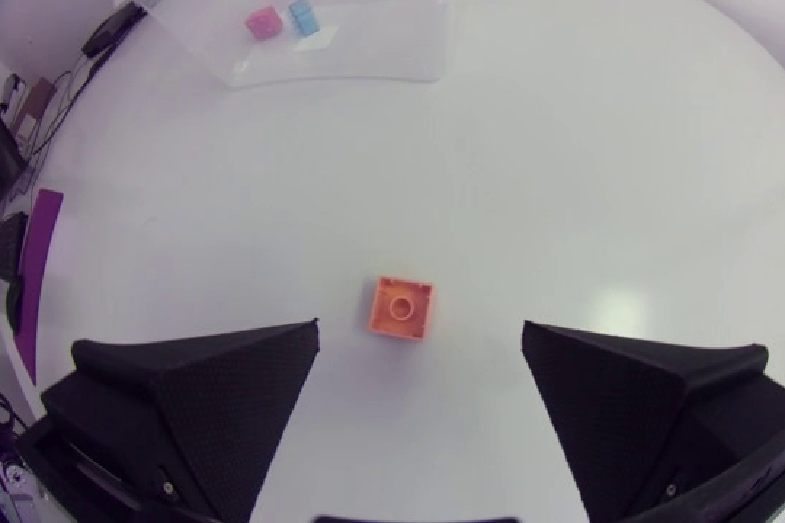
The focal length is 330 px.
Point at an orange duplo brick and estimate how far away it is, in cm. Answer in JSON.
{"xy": [400, 297], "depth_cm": 17.9}
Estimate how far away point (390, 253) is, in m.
0.208
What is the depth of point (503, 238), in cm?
20.4
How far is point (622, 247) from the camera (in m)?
0.194
